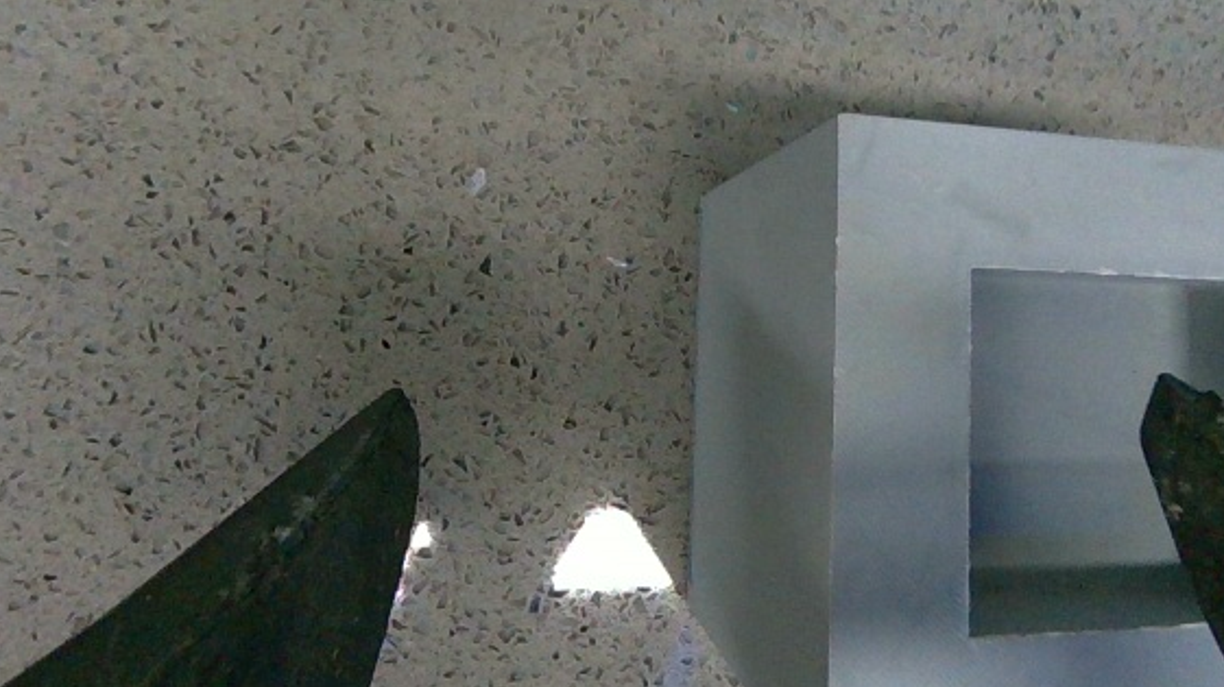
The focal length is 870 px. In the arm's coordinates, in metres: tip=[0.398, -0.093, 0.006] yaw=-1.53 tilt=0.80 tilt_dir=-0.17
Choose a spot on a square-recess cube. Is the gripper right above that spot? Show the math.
Square-recess cube: pixel (939, 579)
Where the gripper would land: (639, 441)
Gap right in the picture ≈ 0.026 m
Gap up in the picture ≈ -0.019 m
Picture right, in the arm's axes = (cos(yaw), sin(yaw)) = (cos(-1.53), sin(-1.53)) = (0.041, -0.999)
Picture up, in the arm's axes = (-sin(yaw), cos(yaw)) = (0.999, 0.041)
Move = gap right * picture right + gap up * picture up = 0.026 * (0.041, -0.999) + (-0.019) * (0.999, 0.041) = (-0.018, -0.027) m
Target = tip + move = (0.398, -0.093) + (-0.018, -0.027) = (0.380, -0.120) m
Length of the move = sqrt((-0.018)^2 + (-0.027)^2) = 0.032 m
Lined up (within 0.02 m)? 0.032 >= 0.02, so no
